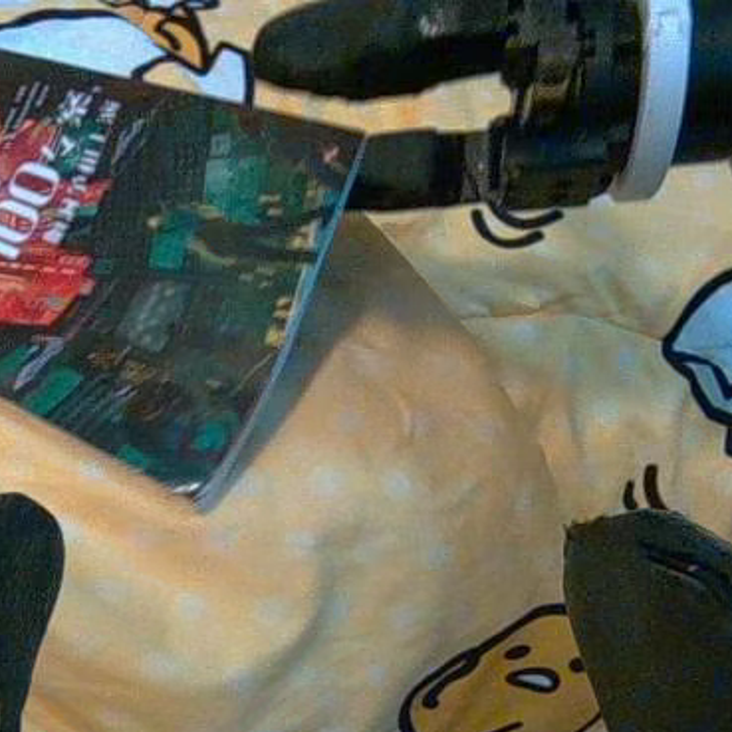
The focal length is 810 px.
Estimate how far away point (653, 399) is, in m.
0.355
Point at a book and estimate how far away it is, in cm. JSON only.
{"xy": [100, 243], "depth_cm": 32.3}
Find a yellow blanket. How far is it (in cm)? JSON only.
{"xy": [324, 665], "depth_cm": 29.7}
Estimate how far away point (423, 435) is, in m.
0.311
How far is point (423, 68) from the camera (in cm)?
22.9
